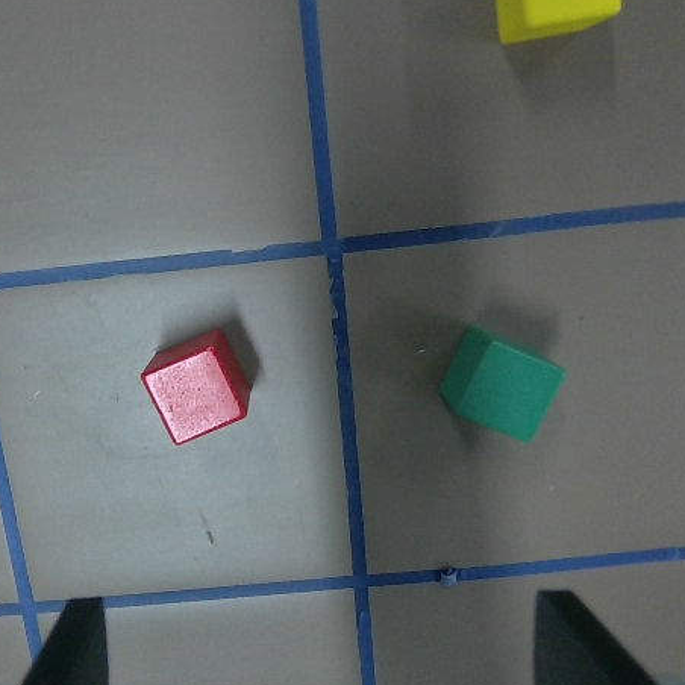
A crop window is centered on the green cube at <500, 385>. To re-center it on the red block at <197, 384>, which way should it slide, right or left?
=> left
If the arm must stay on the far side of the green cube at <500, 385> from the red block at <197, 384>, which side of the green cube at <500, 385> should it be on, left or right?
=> right
